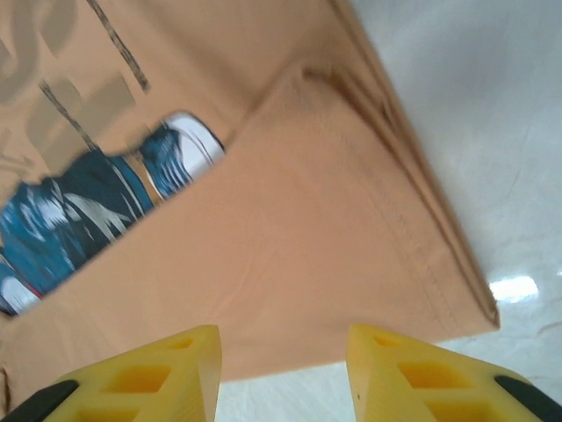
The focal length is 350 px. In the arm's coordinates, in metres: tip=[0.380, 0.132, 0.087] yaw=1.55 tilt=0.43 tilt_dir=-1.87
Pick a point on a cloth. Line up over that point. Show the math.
Cloth: pixel (320, 229)
Going straight down, the gripper lands at: (347, 239)
Offset right in the image ≈ -0.013 m
Offset up in the image ≈ 0.004 m
Image right, in the arm's axes = (cos(yaw), sin(yaw)) = (cos(1.55), sin(1.55)) = (0.021, 1.000)
Image up, in the arm's axes = (-sin(yaw), cos(yaw)) = (-1.000, 0.021)
Move = offset right × image right + offset up × image up = -0.013 × (0.021, 1.000) + 0.004 × (-1.000, 0.021) = (-0.004, -0.013) m
Goal = tip + move = (0.380, 0.132) + (-0.004, -0.013) = (0.376, 0.119) m
Length of the move = √((-0.004)² + (-0.013)²) = 0.014 m
Lined up already (within 0.02 m)? 0.014 < 0.02, so yes
